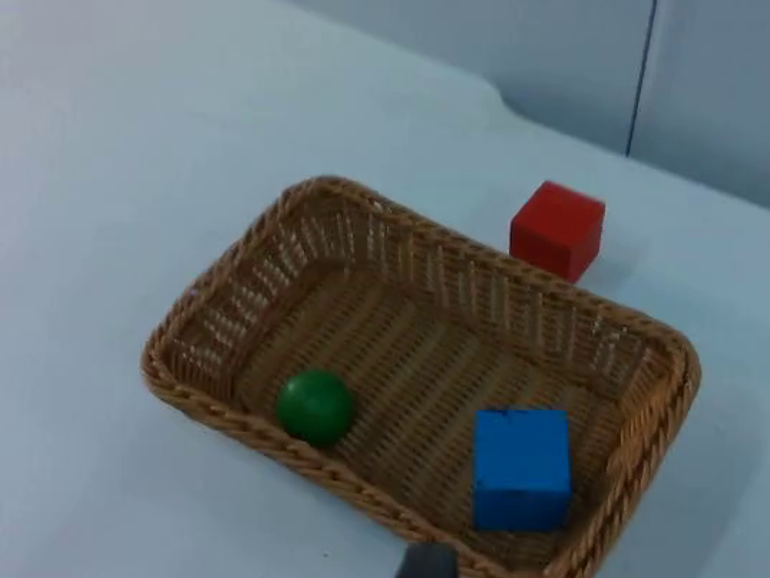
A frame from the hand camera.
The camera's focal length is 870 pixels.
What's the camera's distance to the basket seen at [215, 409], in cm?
Approx. 48.8 cm.
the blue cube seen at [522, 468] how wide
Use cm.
Approx. 5.0 cm.
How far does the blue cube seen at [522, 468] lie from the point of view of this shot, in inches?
Approx. 18.0 in.
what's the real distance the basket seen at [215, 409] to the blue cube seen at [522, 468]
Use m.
Approx. 0.174 m.
